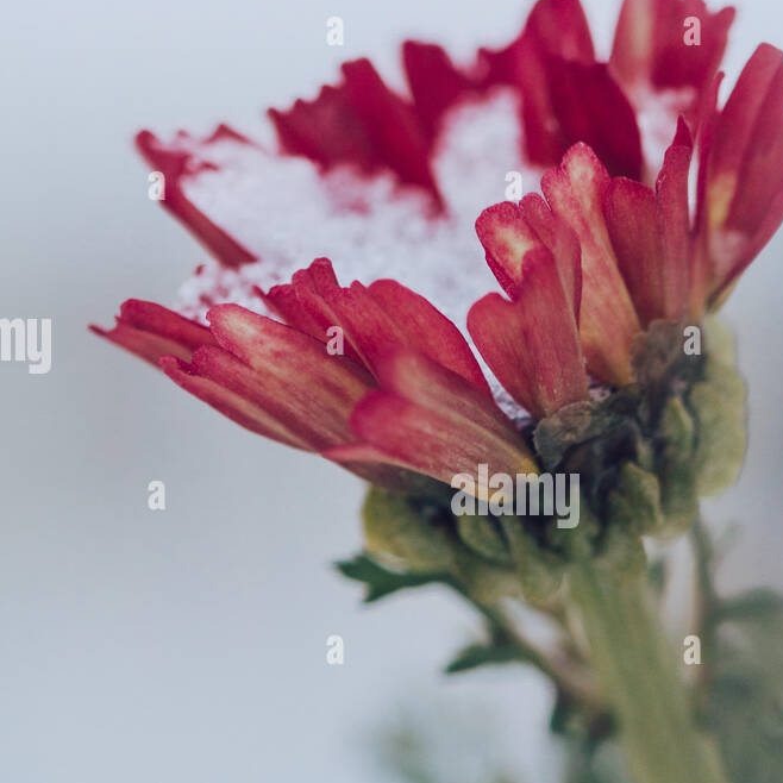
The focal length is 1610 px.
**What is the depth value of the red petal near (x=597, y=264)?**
7.3 cm

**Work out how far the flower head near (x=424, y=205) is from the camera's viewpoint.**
8.3 cm

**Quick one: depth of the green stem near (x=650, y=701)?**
8.7 cm

